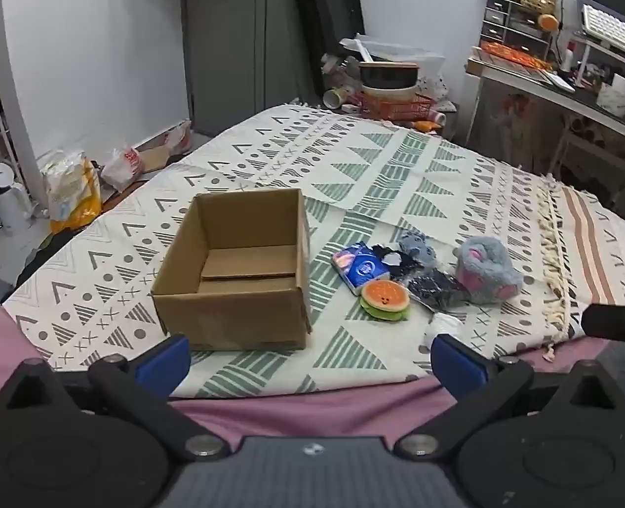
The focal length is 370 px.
### Report the depth value at pixel x=168, y=205. Answer in a sentence.
I'd say 64.8 cm.

### Report the depth value at pixel x=128, y=252. Answer in a sentence.
I'd say 56.2 cm.

### Report the depth value at pixel x=547, y=59. Answer in a sentence.
I'd say 78.9 cm.

